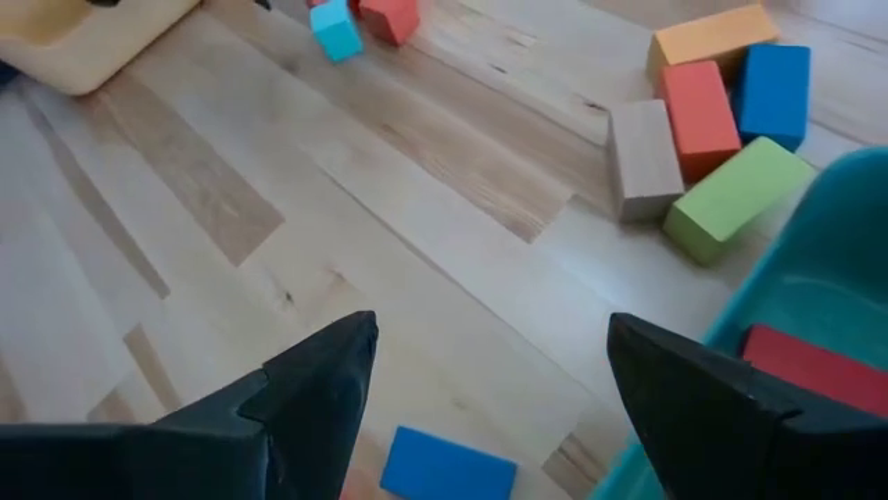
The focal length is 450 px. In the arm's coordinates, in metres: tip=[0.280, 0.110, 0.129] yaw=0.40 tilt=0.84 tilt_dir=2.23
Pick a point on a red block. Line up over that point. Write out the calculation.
Red block: pixel (822, 370)
Going straight down, the gripper lands at: (542, 400)
Gap right in the picture ~ 0.120 m
Gap up in the picture ~ 0.007 m
Picture right, in the arm's axes = (cos(yaw), sin(yaw)) = (cos(0.40), sin(0.40)) = (0.921, 0.389)
Picture up, in the arm's axes = (-sin(yaw), cos(yaw)) = (-0.389, 0.921)
Move = gap right * picture right + gap up * picture up = 0.120 * (0.921, 0.389) + 0.007 * (-0.389, 0.921) = (0.108, 0.053) m
Goal = tip + move = (0.280, 0.110) + (0.108, 0.053) = (0.388, 0.163) m
Length of the move = sqrt(0.108**2 + 0.053**2) = 0.120 m
Lined up before moving (within 0.02 m)? 0.120 >= 0.02, so no
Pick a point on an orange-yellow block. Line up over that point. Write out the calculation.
Orange-yellow block: pixel (716, 36)
Going straight down, the gripper lands at: (542, 400)
Gap right in the picture ~ 0.118 m
Gap up in the picture ~ 0.193 m
Picture right, in the arm's axes = (cos(yaw), sin(yaw)) = (cos(0.40), sin(0.40)) = (0.921, 0.389)
Picture up, in the arm's axes = (-sin(yaw), cos(yaw)) = (-0.389, 0.921)
Move = gap right * picture right + gap up * picture up = 0.118 * (0.921, 0.389) + 0.193 * (-0.389, 0.921) = (0.034, 0.224) m
Goal = tip + move = (0.280, 0.110) + (0.034, 0.224) = (0.314, 0.334) m
Length of the move = sqrt(0.034**2 + 0.224**2) = 0.227 m
Lined up before moving (within 0.02 m)? 0.227 >= 0.02, so no
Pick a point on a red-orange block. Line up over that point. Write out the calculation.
Red-orange block: pixel (691, 90)
Going straight down, the gripper lands at: (542, 400)
Gap right in the picture ~ 0.097 m
Gap up in the picture ~ 0.157 m
Picture right, in the arm's axes = (cos(yaw), sin(yaw)) = (cos(0.40), sin(0.40)) = (0.921, 0.389)
Picture up, in the arm's axes = (-sin(yaw), cos(yaw)) = (-0.389, 0.921)
Move = gap right * picture right + gap up * picture up = 0.097 * (0.921, 0.389) + 0.157 * (-0.389, 0.921) = (0.028, 0.182) m
Goal = tip + move = (0.280, 0.110) + (0.028, 0.182) = (0.308, 0.292) m
Length of the move = sqrt(0.028**2 + 0.182**2) = 0.184 m
Lined up before moving (within 0.02 m)? 0.184 >= 0.02, so no
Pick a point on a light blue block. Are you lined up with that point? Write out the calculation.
Light blue block: pixel (335, 28)
Going straight down, the gripper lands at: (542, 400)
Gap right in the picture ~ -0.133 m
Gap up in the picture ~ 0.274 m
Picture right, in the arm's axes = (cos(yaw), sin(yaw)) = (cos(0.40), sin(0.40)) = (0.921, 0.389)
Picture up, in the arm's axes = (-sin(yaw), cos(yaw)) = (-0.389, 0.921)
Move = gap right * picture right + gap up * picture up = -0.133 * (0.921, 0.389) + 0.274 * (-0.389, 0.921) = (-0.229, 0.201) m
Goal = tip + move = (0.280, 0.110) + (-0.229, 0.201) = (0.051, 0.311) m
Length of the move = sqrt((-0.229)**2 + 0.201**2) = 0.305 m
Lined up (within 0.02 m)? 0.305 >= 0.02, so no
